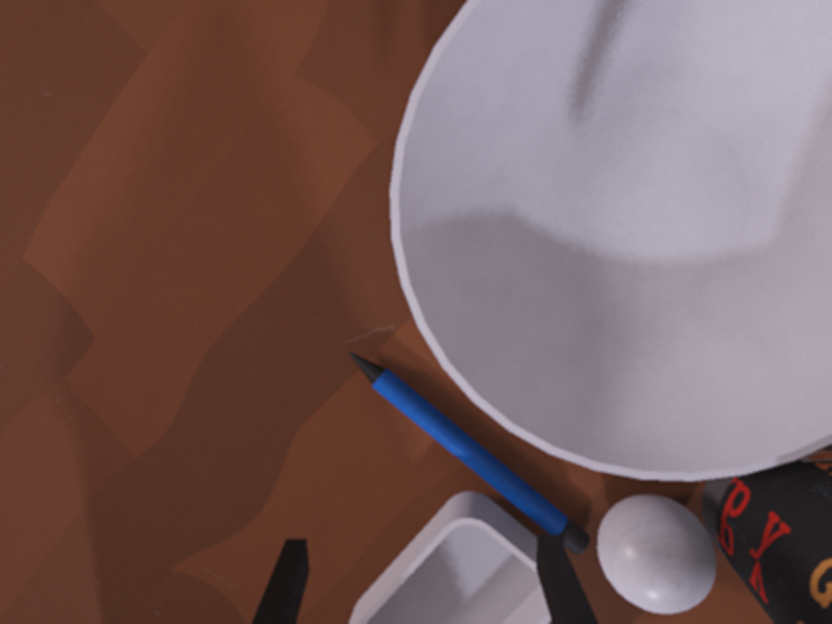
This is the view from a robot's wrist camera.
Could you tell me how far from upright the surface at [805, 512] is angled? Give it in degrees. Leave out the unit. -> 0
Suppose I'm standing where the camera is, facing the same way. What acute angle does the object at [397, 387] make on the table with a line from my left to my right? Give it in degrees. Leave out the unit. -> 39
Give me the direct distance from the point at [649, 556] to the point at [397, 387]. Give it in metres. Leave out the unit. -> 0.11
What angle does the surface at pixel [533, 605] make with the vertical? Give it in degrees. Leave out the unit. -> 1
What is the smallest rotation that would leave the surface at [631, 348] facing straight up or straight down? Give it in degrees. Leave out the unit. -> 27
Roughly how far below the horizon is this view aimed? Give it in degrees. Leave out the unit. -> 79
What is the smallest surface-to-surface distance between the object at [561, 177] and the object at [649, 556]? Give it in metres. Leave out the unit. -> 0.02
